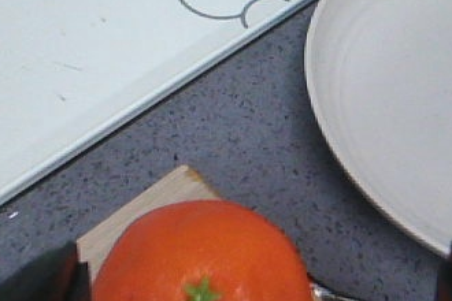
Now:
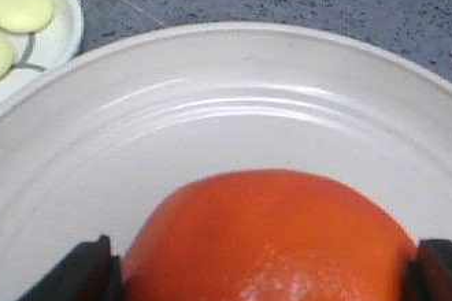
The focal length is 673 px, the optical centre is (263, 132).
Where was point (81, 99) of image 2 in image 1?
out of view
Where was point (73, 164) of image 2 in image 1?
[386, 4]
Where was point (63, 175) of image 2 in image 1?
[380, 10]
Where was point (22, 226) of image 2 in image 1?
[359, 33]
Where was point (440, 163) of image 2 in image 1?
out of view
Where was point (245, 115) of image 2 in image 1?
out of view
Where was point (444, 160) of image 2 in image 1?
out of view
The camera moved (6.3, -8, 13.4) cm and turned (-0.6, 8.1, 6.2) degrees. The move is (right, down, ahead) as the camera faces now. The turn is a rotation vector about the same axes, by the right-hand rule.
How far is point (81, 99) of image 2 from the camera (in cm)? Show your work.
Same point in image 1: out of view, so can't triangulate
Depth ≈ 20.6 cm
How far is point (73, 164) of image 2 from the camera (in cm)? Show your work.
Same point in image 1: (386, 4)
Lens distortion: small
With the camera's turn undone = (386, 4) rotated by (0.6, -8.1, -6.2) degrees = (275, -9)
Parallax in x = 275 - 73 = 202 px
Pixels from centre = 275 - 263 = 12 px
Depth = (focal length · move right - pixels from centre · move ahead) / parallax = (673 · 6.3 - 12 · 13.4) / 202 = (4239.9 - 160.8) / 202 = 4079.1 / 202 = 20.2 cm
